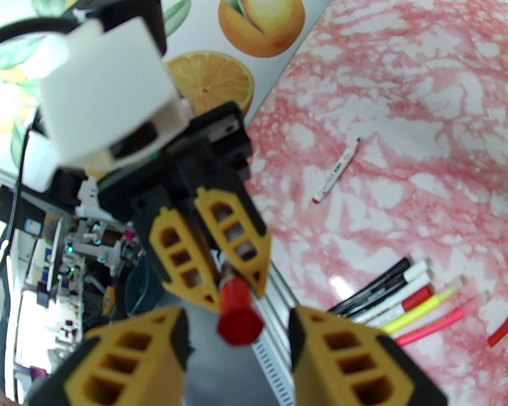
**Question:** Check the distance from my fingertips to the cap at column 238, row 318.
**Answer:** Measured from the fingertips, the cap at column 238, row 318 is 1.1 centimetres away.

